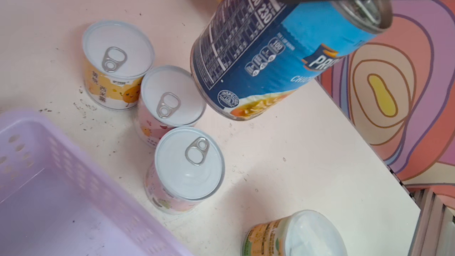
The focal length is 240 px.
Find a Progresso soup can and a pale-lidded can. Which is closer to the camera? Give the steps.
Progresso soup can: pixel (266, 45), depth ≈ 14.4 cm
Pale-lidded can: pixel (118, 48), depth ≈ 26.0 cm
Depths: 14.4 < 26.0
Closer: Progresso soup can
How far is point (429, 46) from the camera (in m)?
0.407
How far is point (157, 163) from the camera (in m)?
0.227
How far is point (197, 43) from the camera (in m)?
0.191
